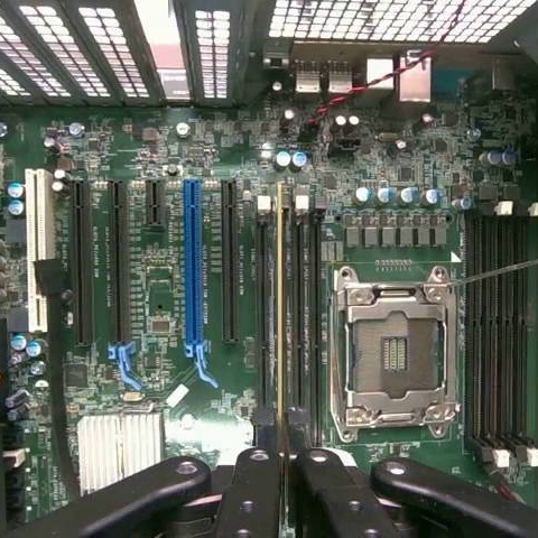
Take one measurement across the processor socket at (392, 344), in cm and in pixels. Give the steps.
Real size ≈ 8.4 cm
Edge pixels: (392, 283), (393, 427)
Apparent size = sqrt((393 - 392)^2 + (427 - 283)^2) = 144 px
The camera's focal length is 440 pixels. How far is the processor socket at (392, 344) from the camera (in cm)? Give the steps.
Depth = focal length * real size / apparent size = 440 * 8.4 / 144 = 25.7 cm
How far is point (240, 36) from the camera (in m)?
0.173
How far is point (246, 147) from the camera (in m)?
0.250
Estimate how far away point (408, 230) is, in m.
0.253
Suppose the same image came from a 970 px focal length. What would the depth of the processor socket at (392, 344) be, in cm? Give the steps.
Depth = focal length * real size / apparent size = 970 * 8.4 / 144 = 56.6 cm
